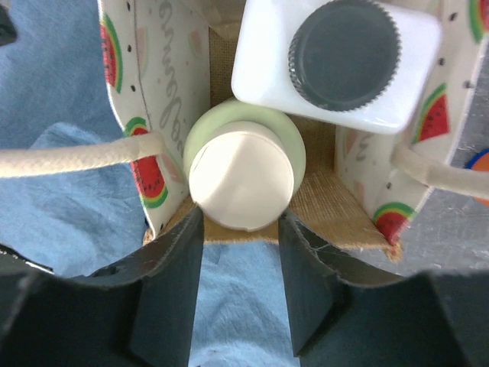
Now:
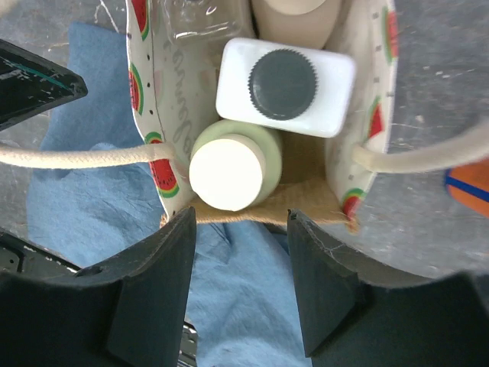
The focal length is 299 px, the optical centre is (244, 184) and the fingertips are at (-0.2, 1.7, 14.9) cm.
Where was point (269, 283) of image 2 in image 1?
[263, 283]
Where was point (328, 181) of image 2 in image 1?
[343, 178]
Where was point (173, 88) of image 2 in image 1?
[160, 53]
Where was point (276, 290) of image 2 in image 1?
[272, 291]
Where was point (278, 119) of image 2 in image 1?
[331, 109]
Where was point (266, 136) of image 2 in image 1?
[290, 126]
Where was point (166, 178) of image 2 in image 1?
[152, 181]
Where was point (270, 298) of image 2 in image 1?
[264, 298]
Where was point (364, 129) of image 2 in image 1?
[415, 126]
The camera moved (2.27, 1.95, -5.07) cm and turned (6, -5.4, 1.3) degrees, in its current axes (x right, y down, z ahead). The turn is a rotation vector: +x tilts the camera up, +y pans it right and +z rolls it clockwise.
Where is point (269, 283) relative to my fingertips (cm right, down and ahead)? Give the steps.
Match in image 1: (263, 283)
Lens distortion: small
With the camera's turn undone = (263, 283) rotated by (-6, 5.4, -1.3) degrees = (296, 320)
Parallax in y = 320 - 283 = 37 px
Pixels from centre = 320 - 184 = 136 px
Depth = (focal length * move down - pixels from centre * move ahead) / parallax = (299 * 1.95 - 136 * (-5.07)) / 37 = (583.05 - (-689.52)) / 37 = 1272.57 / 37 = 34.4 cm
Right of the camera = (x - centre x) * depth / focal length = (269 - 244) * 34.4 / 299 = 2.9 cm
Down from the camera = (y - centre y) * depth / focal length = (283 - 184) * 34.4 / 299 = 11.4 cm
Offset = (right, down, depth) - fingertips = (2.9, 11.4, 34.4) - (-0.2, 1.7, 14.9) = (3.1, 9.7, 19.5) cm
Between the fingers? no
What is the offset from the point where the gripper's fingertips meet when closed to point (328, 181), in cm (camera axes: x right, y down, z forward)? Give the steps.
Match in image 1: (343, 178)
Lens distortion: small
With the camera's turn undone = (343, 178) rotated by (-6, 5.4, -1.3) degrees = (376, 207)
Parallax in x = 376 - 328 = 48 px
Pixels from centre = 376 - 244 = 132 px
Depth = (focal length * move right - pixels from centre * move ahead) / parallax = (299 * 2.27 - 132 * (-5.07)) / 48 = (678.73 - (-669.24)) / 48 = 1347.97 / 48 = 28.1 cm
Right of the camera = (x - centre x) * depth / focal length = (328 - 244) * 28.1 / 299 = 7.9 cm
Down from the camera = (y - centre y) * depth / focal length = (181 - 184) * 28.1 / 299 = -0.3 cm
Offset = (right, down, depth) - fingertips = (7.9, -0.3, 28.1) - (-0.2, 1.7, 14.9) = (8.1, -2.0, 13.2) cm
Between the fingers? no
